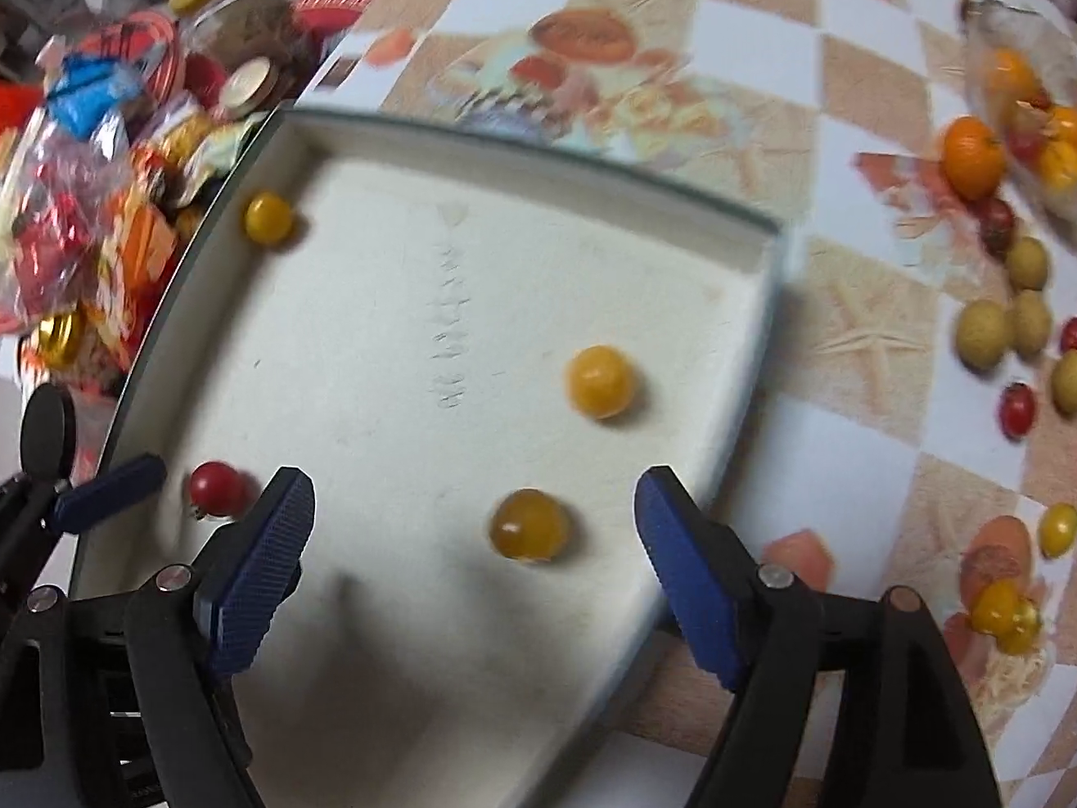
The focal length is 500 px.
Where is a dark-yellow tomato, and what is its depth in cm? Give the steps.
Pixel: (527, 524)
Edge pixels: (489, 524), (570, 524)
Span in the image = 570 - 489 = 81 px
Physical span ~ 2.3 cm
Distance = focal length * physical span / span in the image = 500 * 2.3 / 81 = 14.2 cm
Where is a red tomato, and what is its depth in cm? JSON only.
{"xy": [218, 487], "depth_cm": 16.9}
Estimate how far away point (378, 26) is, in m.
0.25
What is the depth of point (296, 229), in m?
0.21
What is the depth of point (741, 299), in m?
0.15
